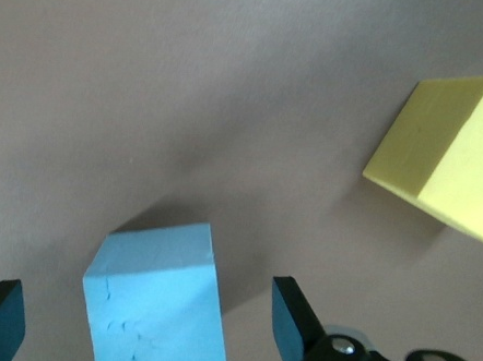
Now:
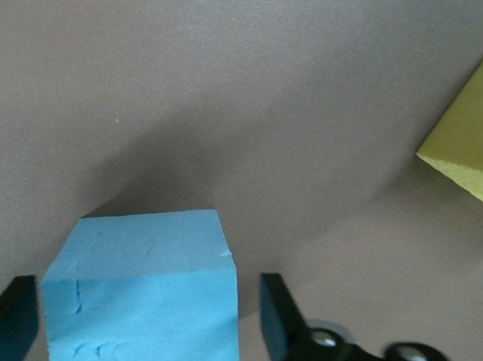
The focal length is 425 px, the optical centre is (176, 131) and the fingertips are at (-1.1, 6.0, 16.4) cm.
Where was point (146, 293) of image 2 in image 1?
[154, 285]
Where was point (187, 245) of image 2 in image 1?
[183, 251]
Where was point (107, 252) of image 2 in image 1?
[127, 258]
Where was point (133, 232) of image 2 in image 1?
[146, 243]
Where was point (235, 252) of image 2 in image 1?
[221, 255]
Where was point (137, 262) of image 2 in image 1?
[147, 264]
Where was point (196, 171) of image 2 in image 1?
[192, 195]
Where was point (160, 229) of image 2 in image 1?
[165, 239]
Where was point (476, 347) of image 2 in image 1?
[426, 325]
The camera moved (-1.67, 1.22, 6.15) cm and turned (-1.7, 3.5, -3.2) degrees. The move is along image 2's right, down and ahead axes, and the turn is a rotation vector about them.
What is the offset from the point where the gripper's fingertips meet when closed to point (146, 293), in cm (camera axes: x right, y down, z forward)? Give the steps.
Same point in image 1: (154, 285)
Lens distortion: small
With the camera's turn undone = (154, 285) rotated by (1.7, -3.5, 3.2) degrees = (120, 270)
Parallax in x = 120 − 146 = -26 px
Pixels from centre = 120 − 176 = -56 px
Depth = (focal length × move right − pixels from centre × move ahead) ÷ parallax = (425 × (-1.67) − (-56) × 6.15) ÷ (-26) = (-709.75 − (-344.4)) ÷ (-26) = -365.35 ÷ (-26) = 14.1 cm
Right of the camera = (x − centre x) × depth ÷ focal length = (146 − 176) × 14.1 ÷ 425 = -1.0 cm
Down from the camera = (y − centre y) × depth ÷ focal length = (293 − 131) × 14.1 ÷ 425 = 5.4 cm
Offset = (right, down, depth) − fingertips = (-1.0, 5.4, 14.1) − (-1.1, 6.0, 16.4) = (0.1, -0.6, -2.3) cm
Between the fingers? yes
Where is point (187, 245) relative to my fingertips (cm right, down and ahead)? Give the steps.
Same point in image 1: (183, 251)
Lens distortion: small
With the camera's turn undone = (183, 251) rotated by (1.7, -3.5, 3.2) degrees = (151, 237)
Parallax in x = 151 − 187 = -36 px
Pixels from centre = 151 − 176 = -25 px
Depth = (focal length × move right − pixels from centre × move ahead) ÷ parallax = (425 × (-1.67) − (-25) × 6.15) ÷ (-36) = (-709.75 − (-153.75)) ÷ (-36) = -556 ÷ (-36) = 15.4 cm
Right of the camera = (x − centre x) × depth ÷ focal length = (187 − 176) × 15.4 ÷ 425 = 0.4 cm
Down from the camera = (y − centre y) × depth ÷ focal length = (245 − 131) × 15.4 ÷ 425 = 4.1 cm
Offset = (right, down, depth) − fingertips = (0.4, 4.1, 15.4) − (-1.1, 6.0, 16.4) = (1.5, -1.9, -1.0) cm
Between the fingers? no
